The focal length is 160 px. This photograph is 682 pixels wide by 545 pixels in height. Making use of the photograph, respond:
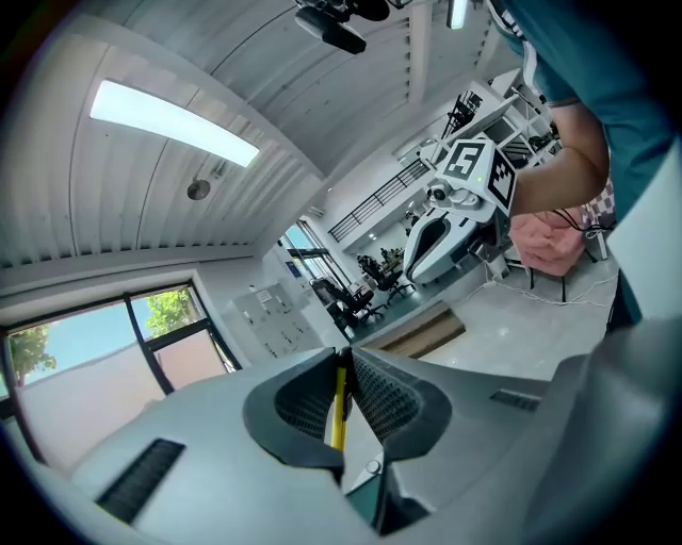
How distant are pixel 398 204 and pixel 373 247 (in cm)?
228.6

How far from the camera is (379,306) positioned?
3726mm

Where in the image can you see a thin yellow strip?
(337, 410)

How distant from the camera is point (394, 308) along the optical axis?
3.41 m

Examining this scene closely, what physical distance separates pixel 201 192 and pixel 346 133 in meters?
2.17

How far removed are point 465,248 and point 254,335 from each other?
2.15 m

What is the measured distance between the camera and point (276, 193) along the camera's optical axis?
2392 mm

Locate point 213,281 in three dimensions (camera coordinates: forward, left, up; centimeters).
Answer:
(216.6, 202.6, -18.7)

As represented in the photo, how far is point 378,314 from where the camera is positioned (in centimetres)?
362.9

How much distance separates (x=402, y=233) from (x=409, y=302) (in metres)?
3.42

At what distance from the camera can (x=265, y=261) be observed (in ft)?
11.57

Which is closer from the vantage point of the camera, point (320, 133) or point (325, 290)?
point (320, 133)

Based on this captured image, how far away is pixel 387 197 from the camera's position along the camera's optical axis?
20.833ft

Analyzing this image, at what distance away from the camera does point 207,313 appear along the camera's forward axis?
2018 mm

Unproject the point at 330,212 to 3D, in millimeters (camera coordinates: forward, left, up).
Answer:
(6140, 403, 2281)

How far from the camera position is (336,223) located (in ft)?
20.32

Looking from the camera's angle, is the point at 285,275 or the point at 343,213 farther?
the point at 343,213

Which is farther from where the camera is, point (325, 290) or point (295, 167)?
point (325, 290)
